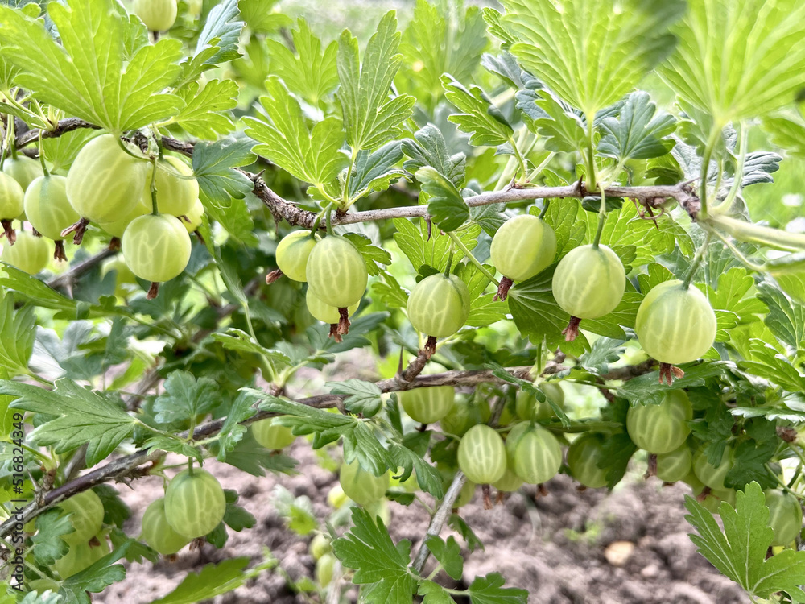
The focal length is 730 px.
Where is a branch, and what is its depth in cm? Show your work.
Pixel: (418, 209)
Edges: (17, 142), (698, 209)
Span in pixels = √((698 - 17)² + (209 - 142)²) = 684 px
Real span ≈ 17.4 cm
Distance from the camera = focal length × real span / span in pixels = 730 × 17.4 / 684 = 18.6 cm
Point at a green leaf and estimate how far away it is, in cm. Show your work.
Pixel: (371, 88)
Edges: (369, 149), (385, 14)
Span in pixels = √((385 - 369)² + (149 - 14)²) = 136 px
Real span ≈ 3.3 cm
Distance from the camera = focal length × real span / span in pixels = 730 × 3.3 / 136 = 17.7 cm
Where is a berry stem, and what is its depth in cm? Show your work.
Pixel: (696, 261)
Edges: (683, 288), (709, 231)
Span in pixels = √((709 - 683)² + (288 - 231)²) = 63 px
Real span ≈ 1.4 cm
Distance from the camera = focal length × real span / span in pixels = 730 × 1.4 / 63 = 16.2 cm
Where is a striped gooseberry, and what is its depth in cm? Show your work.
Pixel: (674, 325)
Edges: (669, 383), (678, 280)
Span in pixels = √((678 - 669)² + (383 - 280)²) = 103 px
Real span ≈ 2.4 cm
Distance from the camera = focal length × real span / span in pixels = 730 × 2.4 / 103 = 17.0 cm
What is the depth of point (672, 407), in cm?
23.1
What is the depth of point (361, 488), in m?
0.241
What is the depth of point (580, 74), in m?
0.155
